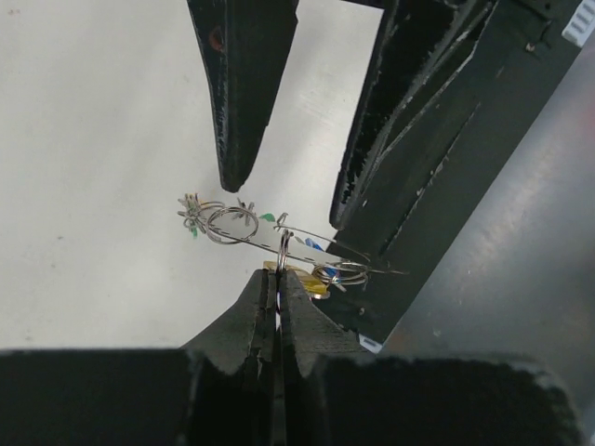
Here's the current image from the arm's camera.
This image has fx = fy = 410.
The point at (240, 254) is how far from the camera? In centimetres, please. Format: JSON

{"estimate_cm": 46.6}

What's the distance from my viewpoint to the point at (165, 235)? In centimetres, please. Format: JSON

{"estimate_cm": 45.4}

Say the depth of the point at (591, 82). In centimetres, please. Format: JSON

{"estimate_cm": 46.2}

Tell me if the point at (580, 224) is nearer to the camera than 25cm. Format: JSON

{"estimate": false}

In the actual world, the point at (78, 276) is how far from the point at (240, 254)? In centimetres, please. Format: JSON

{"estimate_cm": 18.9}

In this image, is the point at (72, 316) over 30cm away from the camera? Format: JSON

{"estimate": true}

